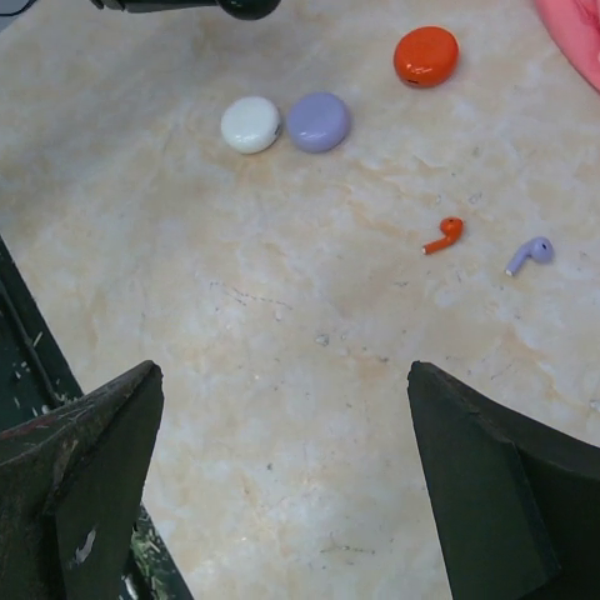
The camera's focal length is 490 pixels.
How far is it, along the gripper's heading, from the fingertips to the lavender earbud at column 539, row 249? 14.7 cm
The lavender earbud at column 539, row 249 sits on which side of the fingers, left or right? right
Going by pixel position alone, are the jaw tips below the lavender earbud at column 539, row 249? yes
